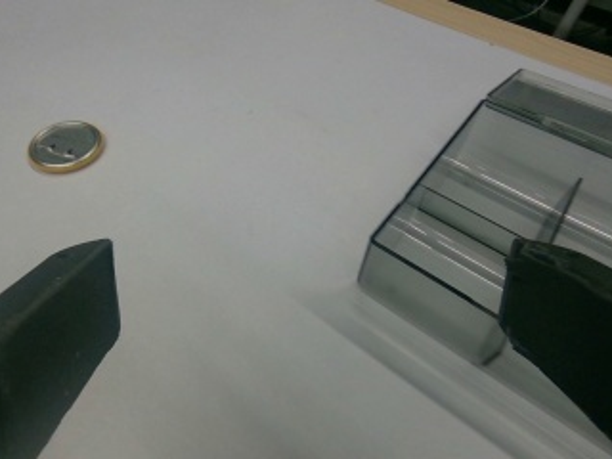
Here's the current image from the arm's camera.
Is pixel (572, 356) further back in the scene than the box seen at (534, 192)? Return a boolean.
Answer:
False
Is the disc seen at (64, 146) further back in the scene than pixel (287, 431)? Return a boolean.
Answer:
True
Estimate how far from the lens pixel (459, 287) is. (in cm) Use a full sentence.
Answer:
The estimated depth of pixel (459, 287) from the camera is 20.9 cm.
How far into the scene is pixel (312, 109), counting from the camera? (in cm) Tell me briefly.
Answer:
Pixel (312, 109) is at a depth of 28.6 cm.
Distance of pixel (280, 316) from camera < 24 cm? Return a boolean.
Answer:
True
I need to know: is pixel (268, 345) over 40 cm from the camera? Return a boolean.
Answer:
False
